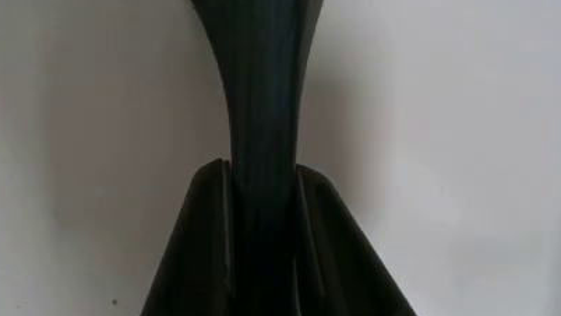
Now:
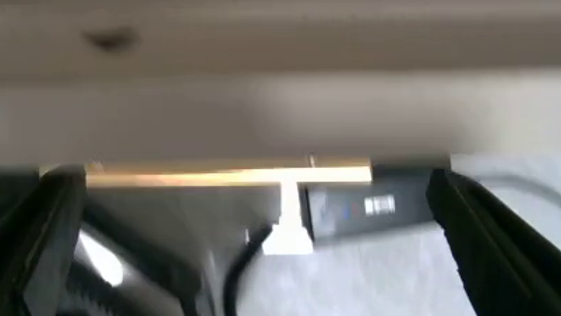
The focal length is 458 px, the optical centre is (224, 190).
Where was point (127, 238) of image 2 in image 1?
out of view
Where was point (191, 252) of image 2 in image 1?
out of view
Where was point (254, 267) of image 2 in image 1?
out of view
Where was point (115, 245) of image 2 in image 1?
out of view
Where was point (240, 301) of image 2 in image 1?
out of view
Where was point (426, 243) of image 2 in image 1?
out of view
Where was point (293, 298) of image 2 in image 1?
out of view
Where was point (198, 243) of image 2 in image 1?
out of view
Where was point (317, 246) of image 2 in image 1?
out of view
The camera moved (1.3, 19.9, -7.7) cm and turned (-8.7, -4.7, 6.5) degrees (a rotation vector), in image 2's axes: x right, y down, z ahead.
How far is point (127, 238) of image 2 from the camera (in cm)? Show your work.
Same point in image 1: out of view, so can't triangulate
Depth by eye: about 46.1 cm
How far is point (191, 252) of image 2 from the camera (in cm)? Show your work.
Same point in image 1: out of view, so can't triangulate
Depth by eye: about 71.5 cm
